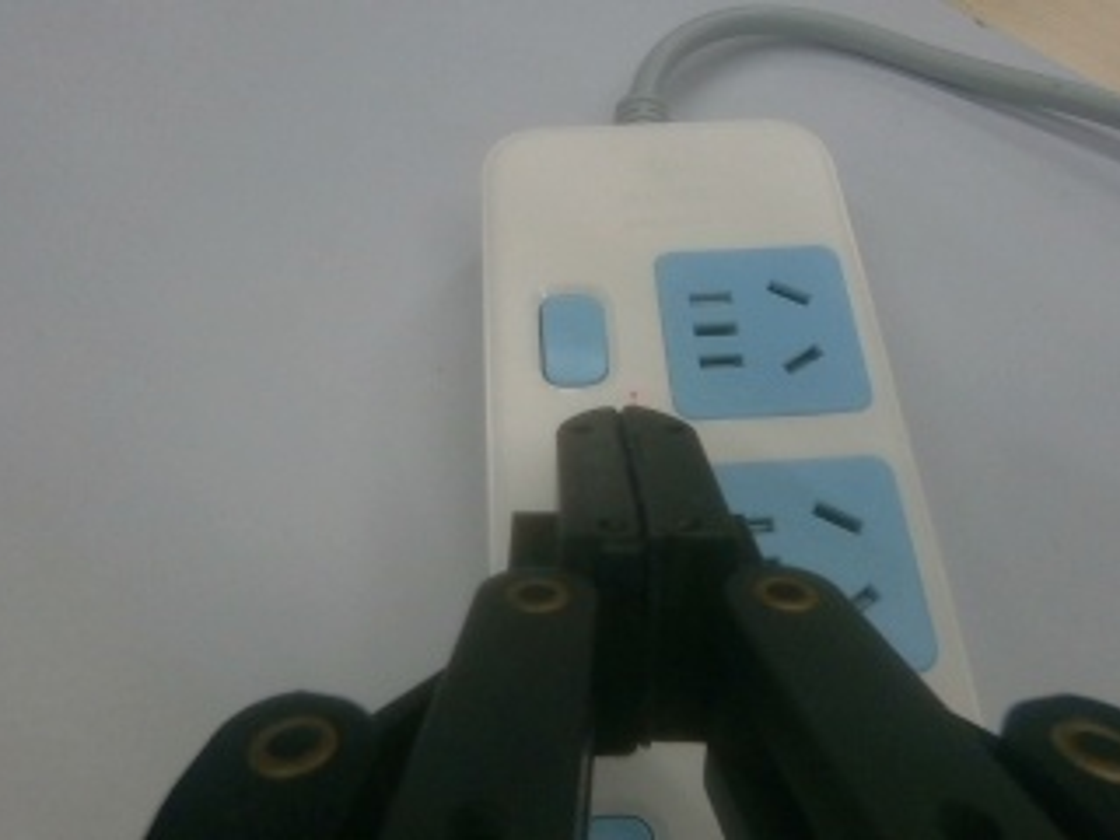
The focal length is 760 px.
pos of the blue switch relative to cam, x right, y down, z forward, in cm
(0.4, -1.4, 13.5)
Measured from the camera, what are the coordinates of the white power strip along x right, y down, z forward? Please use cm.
(2.6, -4.4, 14.8)
